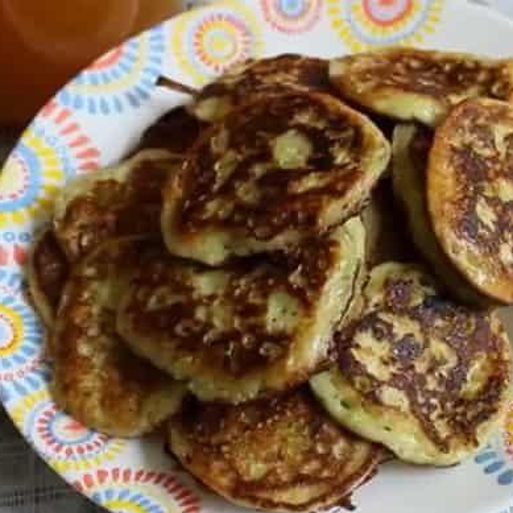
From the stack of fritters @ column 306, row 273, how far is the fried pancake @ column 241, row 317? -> Roughly 2.6 cm.
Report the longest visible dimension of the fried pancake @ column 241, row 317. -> Somewhere around 7.8 cm.
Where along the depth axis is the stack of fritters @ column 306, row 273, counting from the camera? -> 50.7 cm.
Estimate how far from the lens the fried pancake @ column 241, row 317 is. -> 51.1 cm, roughly.
